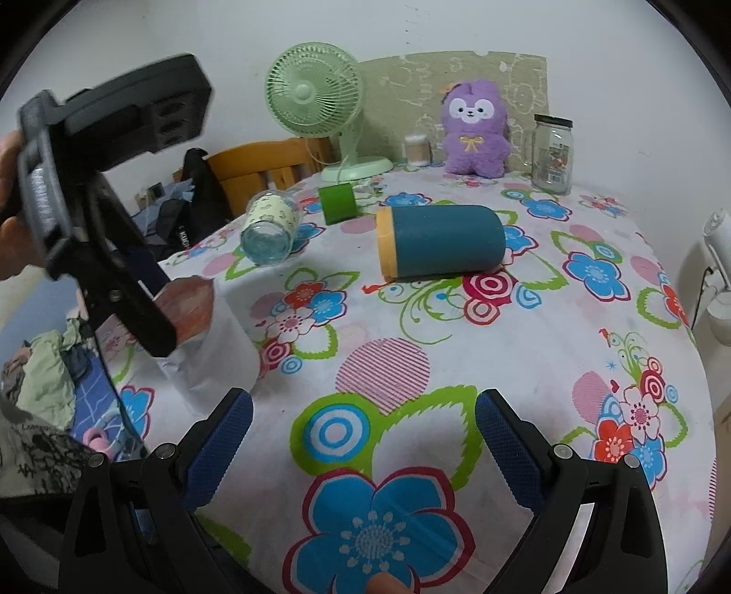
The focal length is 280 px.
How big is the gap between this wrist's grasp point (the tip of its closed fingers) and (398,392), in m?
0.041

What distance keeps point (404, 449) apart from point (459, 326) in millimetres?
99

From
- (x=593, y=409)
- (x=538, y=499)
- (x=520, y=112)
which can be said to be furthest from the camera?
(x=520, y=112)

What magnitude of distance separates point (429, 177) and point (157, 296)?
50.0cm

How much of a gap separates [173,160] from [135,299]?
1521 millimetres

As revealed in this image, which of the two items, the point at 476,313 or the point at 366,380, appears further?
the point at 476,313

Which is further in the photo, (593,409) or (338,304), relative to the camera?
(338,304)

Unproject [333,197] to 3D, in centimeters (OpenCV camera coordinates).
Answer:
(-4.0, -15.2, 34.8)

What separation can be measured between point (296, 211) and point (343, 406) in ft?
0.842

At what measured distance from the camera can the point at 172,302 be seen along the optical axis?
0.462ft

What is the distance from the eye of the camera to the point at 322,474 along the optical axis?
130 mm

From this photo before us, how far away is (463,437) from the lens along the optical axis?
134 millimetres

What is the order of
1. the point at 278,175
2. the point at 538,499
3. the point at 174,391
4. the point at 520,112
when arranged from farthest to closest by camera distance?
1. the point at 278,175
2. the point at 520,112
3. the point at 174,391
4. the point at 538,499

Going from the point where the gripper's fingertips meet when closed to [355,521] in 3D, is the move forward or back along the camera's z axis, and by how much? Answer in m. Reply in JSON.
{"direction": "back", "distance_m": 0.021}

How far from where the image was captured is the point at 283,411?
0.539 ft

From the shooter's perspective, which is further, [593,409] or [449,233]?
[449,233]

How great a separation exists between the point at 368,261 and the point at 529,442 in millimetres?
235

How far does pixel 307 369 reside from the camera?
7.40 inches

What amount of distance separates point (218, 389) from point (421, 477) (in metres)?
0.125

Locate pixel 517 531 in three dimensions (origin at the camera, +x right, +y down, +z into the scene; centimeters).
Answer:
(7.2, 10.2, 8.7)

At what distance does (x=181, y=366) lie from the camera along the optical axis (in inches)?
5.15

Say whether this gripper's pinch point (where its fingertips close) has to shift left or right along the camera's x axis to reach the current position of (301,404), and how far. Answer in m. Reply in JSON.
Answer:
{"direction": "left", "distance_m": 0.040}

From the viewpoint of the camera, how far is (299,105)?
16.76 inches

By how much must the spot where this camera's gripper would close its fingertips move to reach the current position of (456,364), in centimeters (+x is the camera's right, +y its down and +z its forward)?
(5.8, -0.4, 4.1)

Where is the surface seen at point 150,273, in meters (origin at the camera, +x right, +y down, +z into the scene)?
(-0.153, -0.029, 0.159)

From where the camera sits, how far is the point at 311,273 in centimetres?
28.3

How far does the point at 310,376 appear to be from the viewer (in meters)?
0.183
